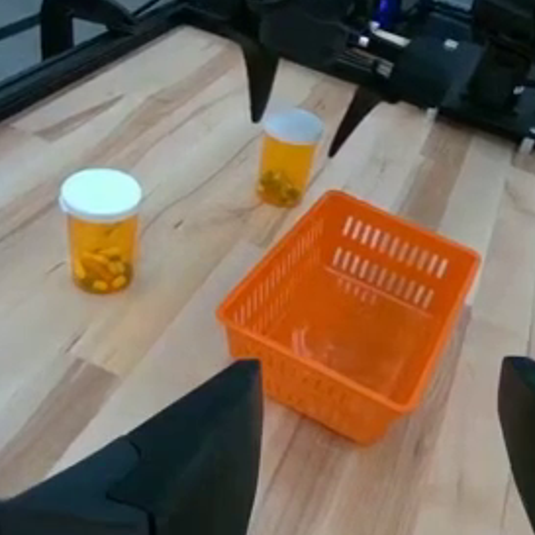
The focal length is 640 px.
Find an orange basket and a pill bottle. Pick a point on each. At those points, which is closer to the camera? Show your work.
Orange basket: pixel (345, 306), depth ≈ 43.6 cm
Pill bottle: pixel (100, 193), depth ≈ 36.6 cm
Compare the depths: 36.6 < 43.6
Answer: pill bottle
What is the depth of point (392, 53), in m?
0.428
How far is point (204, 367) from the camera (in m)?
0.371
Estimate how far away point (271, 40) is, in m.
0.383
